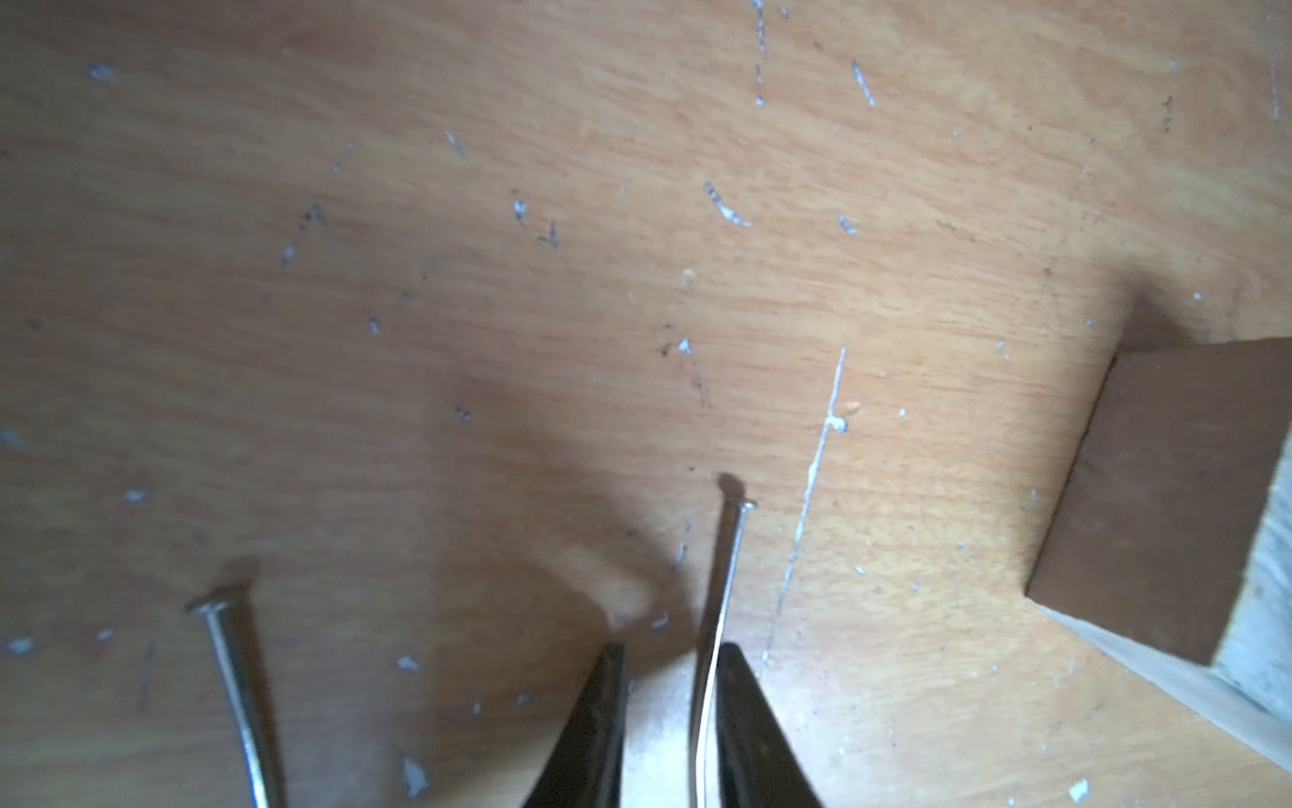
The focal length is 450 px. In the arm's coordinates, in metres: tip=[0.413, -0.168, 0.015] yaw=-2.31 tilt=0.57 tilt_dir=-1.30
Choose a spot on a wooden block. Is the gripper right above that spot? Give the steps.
Wooden block: pixel (1164, 565)
Where the gripper would land: (660, 663)
Offset right in the image: about 0.119 m
Offset up in the image: about 0.015 m
Image right, in the arm's axes = (cos(yaw), sin(yaw)) = (cos(-2.31), sin(-2.31)) = (-0.674, -0.739)
Image up, in the arm's axes = (-sin(yaw), cos(yaw)) = (0.739, -0.674)
Move = offset right * image right + offset up * image up = 0.119 * (-0.674, -0.739) + 0.015 * (0.739, -0.674) = (-0.069, -0.098) m
New position = tip + move = (0.413, -0.168) + (-0.069, -0.098) = (0.344, -0.266) m
Length of the move = sqrt((-0.069)^2 + (-0.098)^2) = 0.120 m
Lined up (within 0.02 m)? 0.120 >= 0.02, so no
